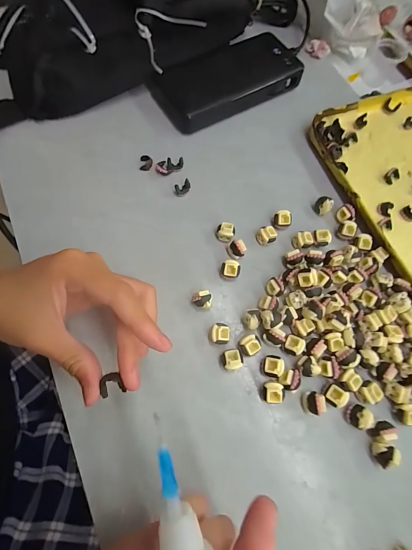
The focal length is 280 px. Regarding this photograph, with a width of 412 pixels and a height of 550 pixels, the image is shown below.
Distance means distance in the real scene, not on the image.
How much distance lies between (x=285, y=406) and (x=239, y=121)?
11.26 inches

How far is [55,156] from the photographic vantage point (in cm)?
27.9

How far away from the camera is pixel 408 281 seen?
0.24m

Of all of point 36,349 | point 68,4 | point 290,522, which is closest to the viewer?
point 36,349

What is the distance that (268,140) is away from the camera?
0.984ft

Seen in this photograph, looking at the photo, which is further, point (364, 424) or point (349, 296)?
point (349, 296)

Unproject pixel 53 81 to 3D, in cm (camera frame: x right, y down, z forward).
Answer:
(-15.1, -19.1, 27.7)

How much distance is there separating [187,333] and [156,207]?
123mm

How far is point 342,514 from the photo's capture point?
19.5cm

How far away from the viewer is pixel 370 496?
0.20 metres

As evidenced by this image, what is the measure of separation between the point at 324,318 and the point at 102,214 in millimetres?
213

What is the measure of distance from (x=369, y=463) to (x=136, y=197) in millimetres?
288

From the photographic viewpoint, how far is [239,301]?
0.24 meters

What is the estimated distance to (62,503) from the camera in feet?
1.00

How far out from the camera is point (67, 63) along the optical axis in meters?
0.28

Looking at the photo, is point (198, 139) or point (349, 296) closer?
point (349, 296)

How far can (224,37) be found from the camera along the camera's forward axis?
0.31 meters

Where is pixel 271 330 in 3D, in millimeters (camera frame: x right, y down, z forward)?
(51, 44, 218)

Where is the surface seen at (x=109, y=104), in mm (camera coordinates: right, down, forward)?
(-107, -188, 309)

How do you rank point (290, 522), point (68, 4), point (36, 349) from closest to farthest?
point (36, 349) → point (290, 522) → point (68, 4)

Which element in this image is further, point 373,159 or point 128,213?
point 373,159

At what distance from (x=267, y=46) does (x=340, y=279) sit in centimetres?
27.6

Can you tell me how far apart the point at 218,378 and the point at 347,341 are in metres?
0.11
